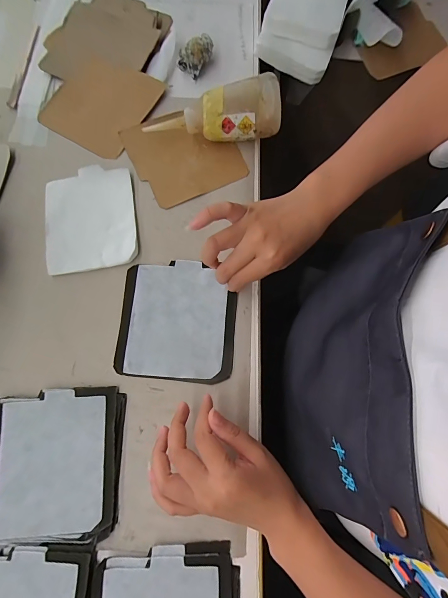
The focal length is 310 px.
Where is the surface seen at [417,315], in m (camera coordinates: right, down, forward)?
(0.132, 0.011, 0.212)

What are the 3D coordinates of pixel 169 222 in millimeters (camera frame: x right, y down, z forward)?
(-69, -96, 389)

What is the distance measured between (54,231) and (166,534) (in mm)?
352

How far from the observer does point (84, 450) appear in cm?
32.0

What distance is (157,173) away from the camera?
398 millimetres

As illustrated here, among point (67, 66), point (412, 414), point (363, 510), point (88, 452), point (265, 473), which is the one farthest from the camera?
point (67, 66)

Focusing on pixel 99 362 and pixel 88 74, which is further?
pixel 88 74

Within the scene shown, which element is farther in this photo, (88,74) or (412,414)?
(88,74)

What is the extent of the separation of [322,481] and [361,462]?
73mm

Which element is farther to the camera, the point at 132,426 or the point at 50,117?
the point at 50,117

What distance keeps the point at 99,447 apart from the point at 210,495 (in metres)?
0.133

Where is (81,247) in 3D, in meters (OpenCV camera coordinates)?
(-0.172, -0.062, 0.372)

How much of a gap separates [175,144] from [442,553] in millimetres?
449

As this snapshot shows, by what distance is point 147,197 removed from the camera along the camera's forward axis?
396mm

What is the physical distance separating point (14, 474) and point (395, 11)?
2.643 feet

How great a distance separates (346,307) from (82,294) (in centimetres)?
29.2

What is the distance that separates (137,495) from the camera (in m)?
0.316

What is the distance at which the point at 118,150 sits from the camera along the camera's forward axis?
407mm

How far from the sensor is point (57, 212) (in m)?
0.378

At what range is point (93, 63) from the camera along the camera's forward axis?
43.3 cm

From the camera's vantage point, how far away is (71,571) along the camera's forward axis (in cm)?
29.4

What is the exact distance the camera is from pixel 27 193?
38.8cm

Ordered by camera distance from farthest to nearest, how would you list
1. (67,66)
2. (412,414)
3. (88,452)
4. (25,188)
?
(67,66) > (25,188) > (88,452) > (412,414)
